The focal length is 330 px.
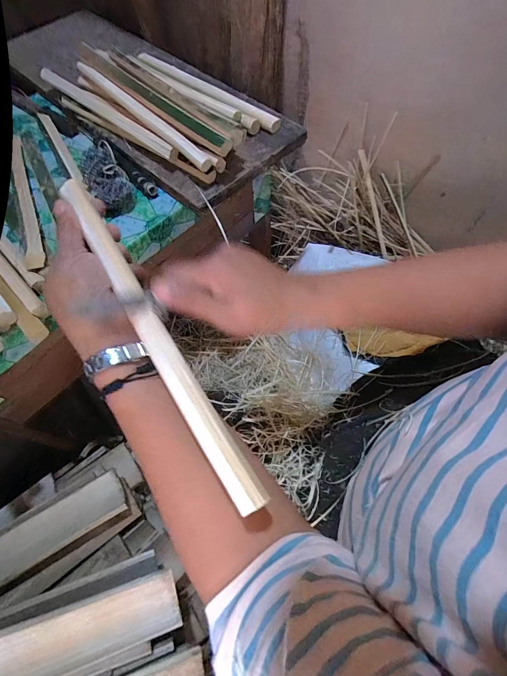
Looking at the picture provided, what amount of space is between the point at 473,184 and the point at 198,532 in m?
0.809

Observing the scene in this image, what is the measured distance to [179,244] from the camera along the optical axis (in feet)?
1.618

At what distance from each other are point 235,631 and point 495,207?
85.5cm

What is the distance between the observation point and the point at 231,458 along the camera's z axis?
21.2 cm

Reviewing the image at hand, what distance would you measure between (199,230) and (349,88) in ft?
1.481

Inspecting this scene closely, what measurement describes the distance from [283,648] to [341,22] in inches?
32.39

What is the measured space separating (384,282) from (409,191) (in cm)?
55.0

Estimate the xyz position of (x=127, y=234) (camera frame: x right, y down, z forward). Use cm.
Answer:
(-16.2, -13.3, 42.7)

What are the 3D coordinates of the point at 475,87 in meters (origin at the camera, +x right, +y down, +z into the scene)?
(0.381, -0.431, 0.573)

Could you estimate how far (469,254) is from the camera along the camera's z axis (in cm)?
30.2

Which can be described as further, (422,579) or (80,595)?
(80,595)

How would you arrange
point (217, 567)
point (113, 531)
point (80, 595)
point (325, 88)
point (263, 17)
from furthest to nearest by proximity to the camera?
1. point (325, 88)
2. point (263, 17)
3. point (113, 531)
4. point (80, 595)
5. point (217, 567)

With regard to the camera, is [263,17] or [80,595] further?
[263,17]

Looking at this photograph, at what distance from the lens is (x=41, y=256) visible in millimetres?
378

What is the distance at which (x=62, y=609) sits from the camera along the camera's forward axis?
37.0 cm

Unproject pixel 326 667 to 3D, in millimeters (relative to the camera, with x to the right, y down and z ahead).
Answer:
(32, 146, 147)

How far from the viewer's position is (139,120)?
1.506ft

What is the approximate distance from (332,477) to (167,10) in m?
0.878

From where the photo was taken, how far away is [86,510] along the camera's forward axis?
45.7 cm

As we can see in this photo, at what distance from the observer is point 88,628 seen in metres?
0.376

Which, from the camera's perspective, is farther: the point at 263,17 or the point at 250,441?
the point at 263,17

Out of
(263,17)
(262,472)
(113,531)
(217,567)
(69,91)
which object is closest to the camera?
(217,567)

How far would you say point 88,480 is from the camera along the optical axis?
49.1 centimetres
